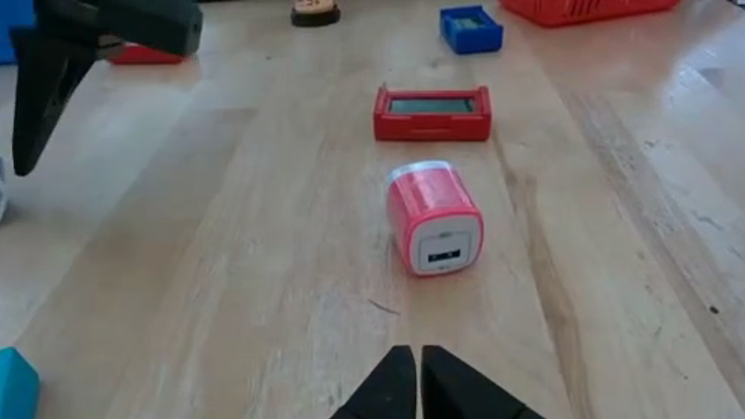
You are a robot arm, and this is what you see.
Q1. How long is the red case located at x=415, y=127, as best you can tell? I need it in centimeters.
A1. around 6 cm

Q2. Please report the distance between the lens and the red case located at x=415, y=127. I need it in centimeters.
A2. around 26 cm

